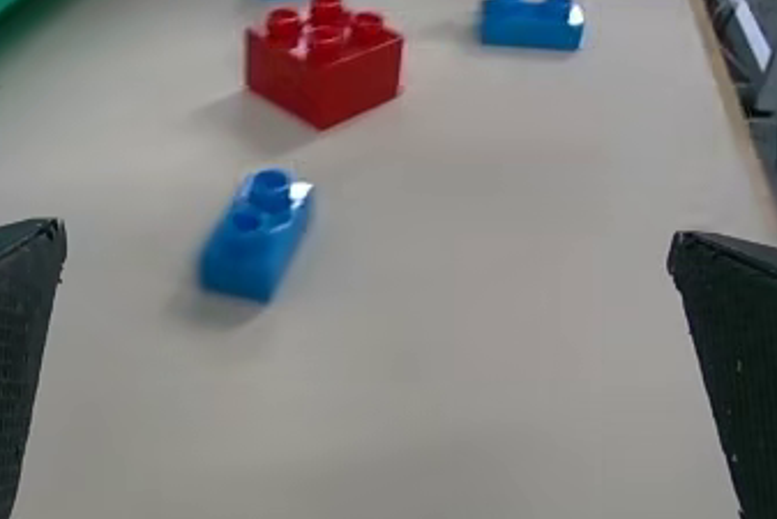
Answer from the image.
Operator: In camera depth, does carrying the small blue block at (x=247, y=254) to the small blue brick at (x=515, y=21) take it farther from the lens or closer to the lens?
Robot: farther
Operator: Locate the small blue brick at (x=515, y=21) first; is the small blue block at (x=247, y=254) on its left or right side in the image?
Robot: left
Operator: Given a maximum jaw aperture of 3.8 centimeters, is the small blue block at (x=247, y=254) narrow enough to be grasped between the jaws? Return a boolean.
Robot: true
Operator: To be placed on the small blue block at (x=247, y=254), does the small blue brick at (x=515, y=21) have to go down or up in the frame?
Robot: down
